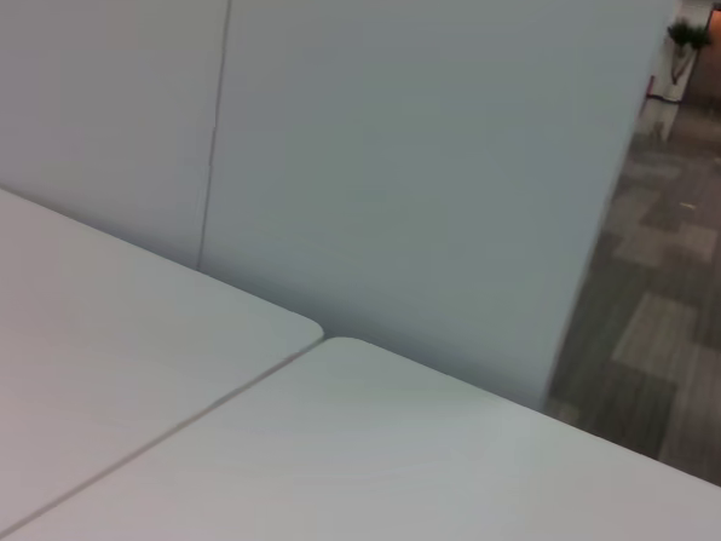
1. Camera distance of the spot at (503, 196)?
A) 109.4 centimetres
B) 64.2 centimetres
B
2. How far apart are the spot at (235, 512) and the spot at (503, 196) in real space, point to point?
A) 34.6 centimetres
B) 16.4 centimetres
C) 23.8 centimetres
A
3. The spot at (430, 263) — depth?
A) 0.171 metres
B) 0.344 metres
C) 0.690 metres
C
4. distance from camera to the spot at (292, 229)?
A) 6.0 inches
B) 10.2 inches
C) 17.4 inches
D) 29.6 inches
D
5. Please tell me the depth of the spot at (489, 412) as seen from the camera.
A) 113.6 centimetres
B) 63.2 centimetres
B
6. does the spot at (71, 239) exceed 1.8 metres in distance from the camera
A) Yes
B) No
B
